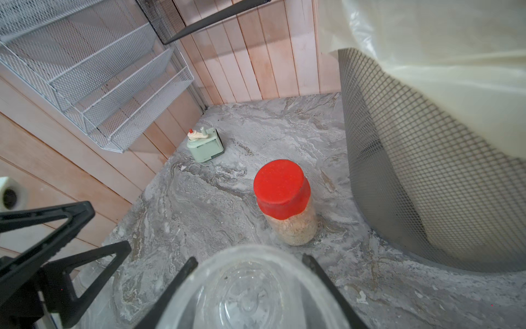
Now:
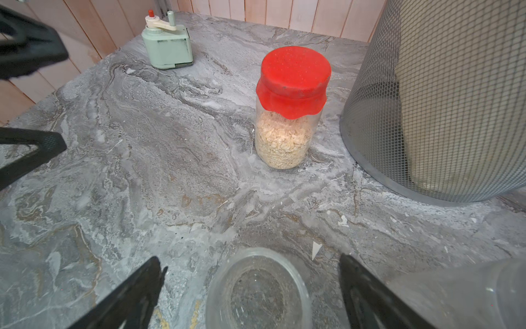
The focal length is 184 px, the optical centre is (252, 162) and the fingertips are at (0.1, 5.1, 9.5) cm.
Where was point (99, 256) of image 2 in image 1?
out of view
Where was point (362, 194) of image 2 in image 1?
[380, 265]
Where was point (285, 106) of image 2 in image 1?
[275, 213]
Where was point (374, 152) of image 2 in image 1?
[386, 218]
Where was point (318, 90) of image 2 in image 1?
[296, 197]
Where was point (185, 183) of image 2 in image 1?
[223, 263]
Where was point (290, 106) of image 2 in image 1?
[278, 213]
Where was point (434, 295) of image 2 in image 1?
out of view
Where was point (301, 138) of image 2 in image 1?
[301, 223]
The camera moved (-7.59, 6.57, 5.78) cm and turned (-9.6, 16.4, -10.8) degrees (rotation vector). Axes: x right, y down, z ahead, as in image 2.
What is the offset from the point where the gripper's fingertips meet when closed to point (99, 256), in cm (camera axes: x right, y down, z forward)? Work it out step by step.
In image 1: out of view, so can't triangulate
Estimated depth ≈ 21.2 cm
Right of the camera ≈ -17.7 cm
Down from the camera ≈ 10.2 cm
From the fingertips = (right, down, depth) − fingertips = (-17.7, 10.2, 21.2) − (0.1, 5.1, 9.5) = (-17.8, 5.1, 11.7) cm
Is that point where the fingertips would close? no
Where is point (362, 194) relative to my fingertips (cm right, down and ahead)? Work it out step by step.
In image 1: (380, 265)
Lens distortion: small
With the camera's turn undone = (380, 265) rotated by (9.6, -16.4, 10.8) degrees = (293, 231)
Shift in x = 293 − 362 = -69 px
Pixels from centre = 293 − 252 = 41 px
Depth = (focal length × move right − pixels from centre × move ahead) ÷ shift = (184 × (-7.59) − 41 × 5.78) ÷ (-69) = (-1396.56 − 236.98) ÷ (-69) = -1633.54 ÷ (-69) = 23.7 cm
Right of the camera ≈ 14.2 cm
Down from the camera ≈ 3.9 cm
From the fingertips = (right, down, depth) − fingertips = (14.2, 3.9, 23.7) − (0.1, 5.1, 9.5) = (14.1, -1.2, 14.2) cm
Is that point where the fingertips would close? no
